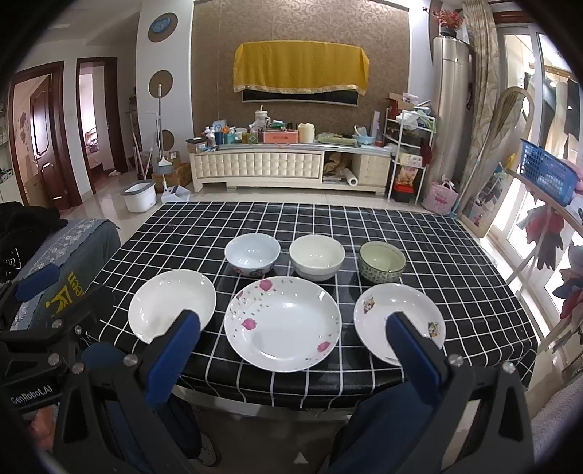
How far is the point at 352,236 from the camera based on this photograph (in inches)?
23.32

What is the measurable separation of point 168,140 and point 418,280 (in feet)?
8.010

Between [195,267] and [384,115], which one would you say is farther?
[384,115]

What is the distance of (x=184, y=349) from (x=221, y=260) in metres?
0.425

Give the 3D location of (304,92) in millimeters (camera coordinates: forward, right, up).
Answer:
(1587, 102, 1342)

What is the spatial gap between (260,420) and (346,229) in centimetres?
63.4

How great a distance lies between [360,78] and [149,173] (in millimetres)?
2248

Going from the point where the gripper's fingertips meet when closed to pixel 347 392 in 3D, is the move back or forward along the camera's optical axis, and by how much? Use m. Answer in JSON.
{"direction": "forward", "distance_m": 0.142}

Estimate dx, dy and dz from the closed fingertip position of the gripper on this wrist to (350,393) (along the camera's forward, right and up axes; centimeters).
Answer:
(14.2, 8.5, -18.0)

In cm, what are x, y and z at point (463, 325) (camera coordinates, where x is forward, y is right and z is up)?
(34.3, 35.6, -16.1)

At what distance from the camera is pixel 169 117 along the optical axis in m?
1.729

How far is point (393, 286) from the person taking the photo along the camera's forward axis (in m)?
0.395

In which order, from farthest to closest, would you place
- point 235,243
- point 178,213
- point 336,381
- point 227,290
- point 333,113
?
1. point 333,113
2. point 178,213
3. point 235,243
4. point 227,290
5. point 336,381

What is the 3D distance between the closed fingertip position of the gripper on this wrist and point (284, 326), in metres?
0.252

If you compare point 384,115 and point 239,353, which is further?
point 384,115

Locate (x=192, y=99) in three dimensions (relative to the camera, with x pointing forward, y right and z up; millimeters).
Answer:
(1670, -981, 1453)

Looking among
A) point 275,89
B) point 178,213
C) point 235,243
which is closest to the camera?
point 235,243

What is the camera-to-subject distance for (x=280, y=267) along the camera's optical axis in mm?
487

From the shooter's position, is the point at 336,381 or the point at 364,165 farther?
the point at 364,165

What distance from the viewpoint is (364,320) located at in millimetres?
362

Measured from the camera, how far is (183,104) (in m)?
1.669

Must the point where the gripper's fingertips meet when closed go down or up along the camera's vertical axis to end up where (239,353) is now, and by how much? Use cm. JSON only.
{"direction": "down", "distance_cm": 11.3}

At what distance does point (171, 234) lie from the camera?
22.79 inches

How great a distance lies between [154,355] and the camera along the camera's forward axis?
69 millimetres

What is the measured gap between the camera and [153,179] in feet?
5.635

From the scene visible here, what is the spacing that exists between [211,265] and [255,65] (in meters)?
1.872

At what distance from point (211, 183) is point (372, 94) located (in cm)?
177.3
